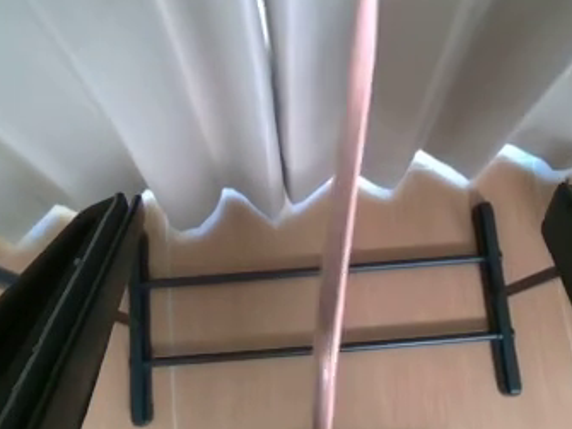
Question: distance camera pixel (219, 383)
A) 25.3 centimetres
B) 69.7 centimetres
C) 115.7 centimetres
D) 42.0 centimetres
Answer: C

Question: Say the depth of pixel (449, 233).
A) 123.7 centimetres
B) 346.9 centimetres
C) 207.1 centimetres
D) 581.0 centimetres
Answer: A

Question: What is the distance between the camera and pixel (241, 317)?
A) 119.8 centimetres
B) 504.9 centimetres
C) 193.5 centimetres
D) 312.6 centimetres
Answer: A

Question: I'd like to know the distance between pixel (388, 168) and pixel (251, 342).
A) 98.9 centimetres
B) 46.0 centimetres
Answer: B

